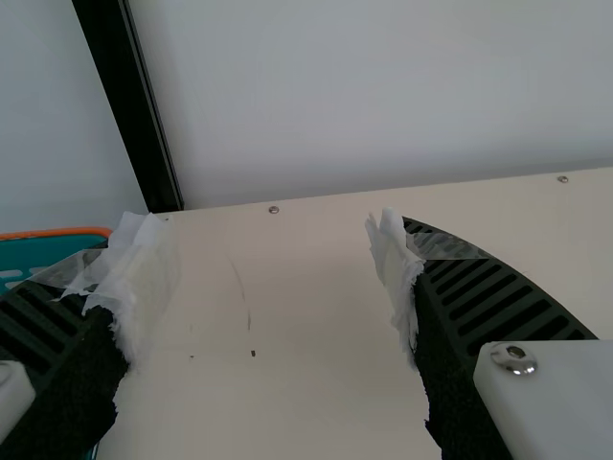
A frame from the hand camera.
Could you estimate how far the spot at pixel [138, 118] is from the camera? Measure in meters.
0.417 meters.
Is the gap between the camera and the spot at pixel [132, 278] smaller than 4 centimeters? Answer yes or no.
No
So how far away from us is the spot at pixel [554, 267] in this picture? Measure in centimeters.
Its depth is about 43.4 centimeters.
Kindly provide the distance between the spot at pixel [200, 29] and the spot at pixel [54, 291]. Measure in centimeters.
My estimate is 39.2 centimeters.
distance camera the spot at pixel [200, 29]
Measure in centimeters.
That's 40.4 centimeters.
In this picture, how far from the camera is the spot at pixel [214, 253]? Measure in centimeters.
Somewhere near 44.0 centimeters.
